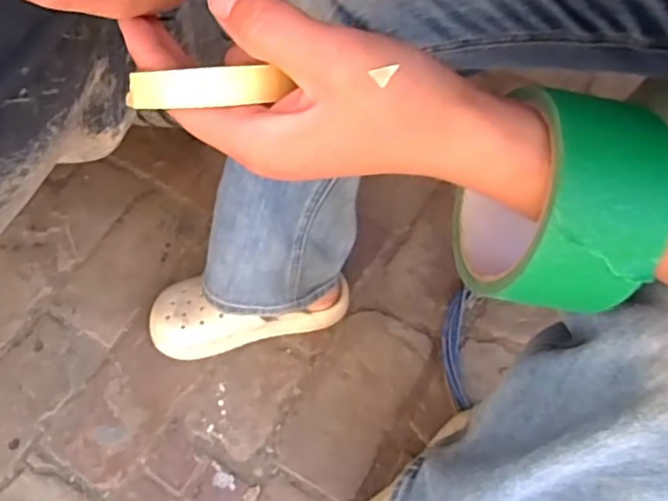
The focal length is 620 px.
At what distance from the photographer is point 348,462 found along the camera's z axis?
733 mm

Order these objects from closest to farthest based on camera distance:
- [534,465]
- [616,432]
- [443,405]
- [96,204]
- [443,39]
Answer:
[616,432], [534,465], [443,39], [443,405], [96,204]

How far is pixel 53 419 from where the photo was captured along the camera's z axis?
719 mm

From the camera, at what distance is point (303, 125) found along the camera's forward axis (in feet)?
0.739

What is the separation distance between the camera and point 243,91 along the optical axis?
0.238 meters

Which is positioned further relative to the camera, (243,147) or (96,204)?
(96,204)

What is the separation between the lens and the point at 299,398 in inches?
30.09

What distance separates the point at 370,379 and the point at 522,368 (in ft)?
1.160

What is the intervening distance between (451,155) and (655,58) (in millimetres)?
384

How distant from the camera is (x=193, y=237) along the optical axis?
0.848m

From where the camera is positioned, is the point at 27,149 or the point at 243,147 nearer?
the point at 243,147

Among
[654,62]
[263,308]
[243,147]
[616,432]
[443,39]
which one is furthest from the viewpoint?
[263,308]

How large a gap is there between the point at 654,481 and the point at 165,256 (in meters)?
0.620

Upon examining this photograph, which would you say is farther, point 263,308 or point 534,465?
point 263,308

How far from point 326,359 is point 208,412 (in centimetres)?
16.0

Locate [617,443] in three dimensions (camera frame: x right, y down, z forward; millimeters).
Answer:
(151, 104, 364)

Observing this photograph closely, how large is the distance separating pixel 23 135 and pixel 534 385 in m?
0.372

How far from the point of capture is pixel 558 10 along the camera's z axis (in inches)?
18.90

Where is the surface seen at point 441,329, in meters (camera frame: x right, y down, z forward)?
(0.132, 0.099, 0.815)

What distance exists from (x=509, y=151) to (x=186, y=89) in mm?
124

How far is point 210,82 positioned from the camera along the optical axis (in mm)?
235

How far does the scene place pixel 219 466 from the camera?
2.347 ft

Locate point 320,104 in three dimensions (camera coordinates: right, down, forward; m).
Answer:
(-0.005, -0.052, 0.220)
